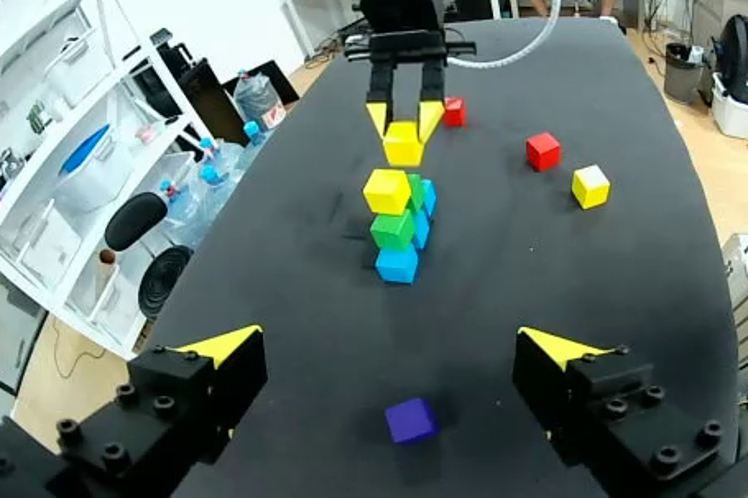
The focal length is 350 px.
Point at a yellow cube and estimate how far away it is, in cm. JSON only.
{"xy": [589, 181], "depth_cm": 31.2}
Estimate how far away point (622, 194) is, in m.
0.323
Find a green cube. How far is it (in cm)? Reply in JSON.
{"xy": [392, 230], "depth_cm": 31.1}
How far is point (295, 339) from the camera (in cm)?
32.9
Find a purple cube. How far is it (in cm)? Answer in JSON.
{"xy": [410, 419], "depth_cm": 22.2}
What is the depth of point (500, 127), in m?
0.454
